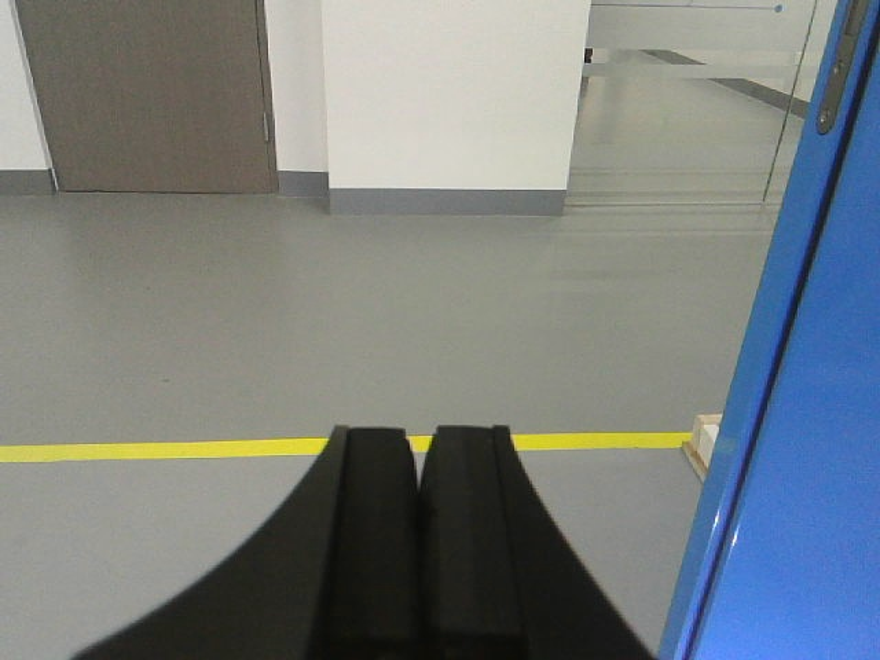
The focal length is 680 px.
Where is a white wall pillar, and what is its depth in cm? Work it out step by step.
Position in the image: (447, 96)
Opposite edges: (326, 107), (576, 107)
Size in the image = 576 - 326 = 250 px
Physical size ~ 96.1 cm
Depth = focal length * physical size / size in the image = 680 * 96.1 / 250 = 261.4 cm
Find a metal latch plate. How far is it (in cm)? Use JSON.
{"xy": [828, 101], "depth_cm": 46.8}
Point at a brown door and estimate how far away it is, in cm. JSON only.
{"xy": [145, 94], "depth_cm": 279.4}
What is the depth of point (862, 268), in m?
0.491
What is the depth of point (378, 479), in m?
0.101
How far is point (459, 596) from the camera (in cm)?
7.8
